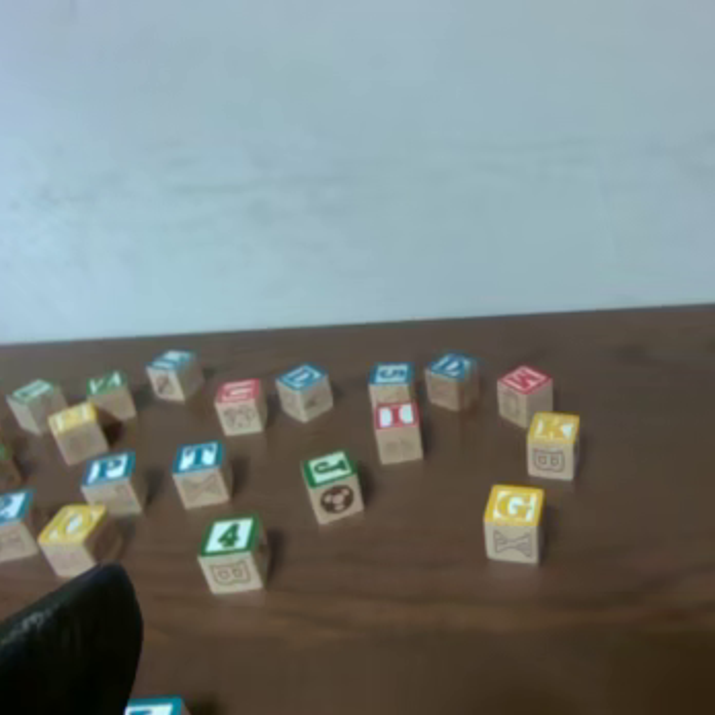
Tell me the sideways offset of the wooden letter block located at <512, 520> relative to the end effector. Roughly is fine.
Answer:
0.03 m right.
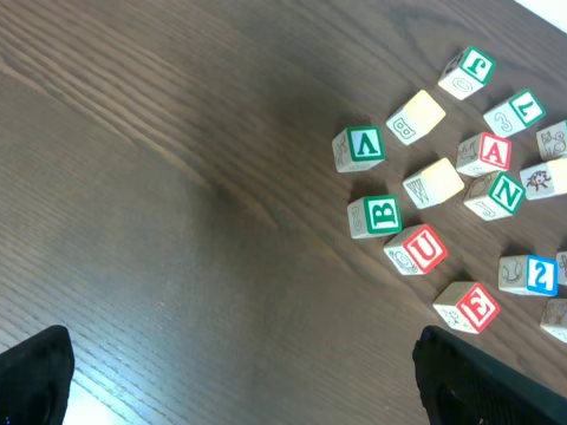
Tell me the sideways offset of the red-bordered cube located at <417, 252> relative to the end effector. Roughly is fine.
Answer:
0.14 m right.
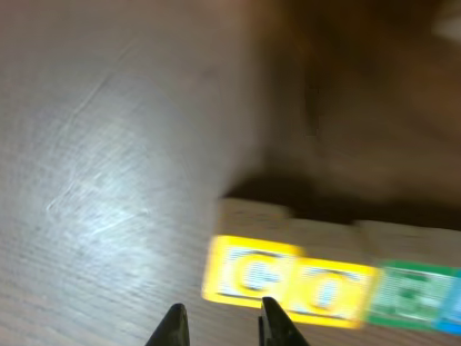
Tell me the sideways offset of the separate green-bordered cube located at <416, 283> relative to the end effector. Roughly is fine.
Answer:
0.07 m right.
